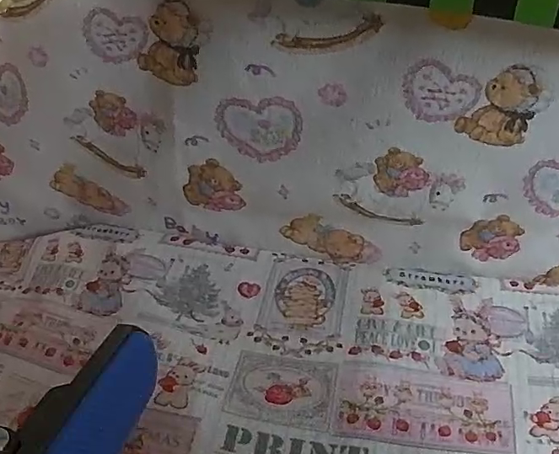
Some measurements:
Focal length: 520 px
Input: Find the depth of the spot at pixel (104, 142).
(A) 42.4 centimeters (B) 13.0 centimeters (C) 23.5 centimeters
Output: (C) 23.5 centimeters
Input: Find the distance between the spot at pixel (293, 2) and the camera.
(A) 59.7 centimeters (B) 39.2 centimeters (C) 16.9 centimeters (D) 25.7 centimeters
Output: (C) 16.9 centimeters
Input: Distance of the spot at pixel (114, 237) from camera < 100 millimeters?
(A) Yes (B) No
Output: (B) No
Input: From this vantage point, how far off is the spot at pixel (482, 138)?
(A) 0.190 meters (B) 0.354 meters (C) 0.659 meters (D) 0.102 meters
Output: (A) 0.190 meters
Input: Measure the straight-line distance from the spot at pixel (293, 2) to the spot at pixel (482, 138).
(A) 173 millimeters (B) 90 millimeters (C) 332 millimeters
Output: (B) 90 millimeters
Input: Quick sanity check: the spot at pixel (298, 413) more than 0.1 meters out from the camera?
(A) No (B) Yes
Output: (B) Yes
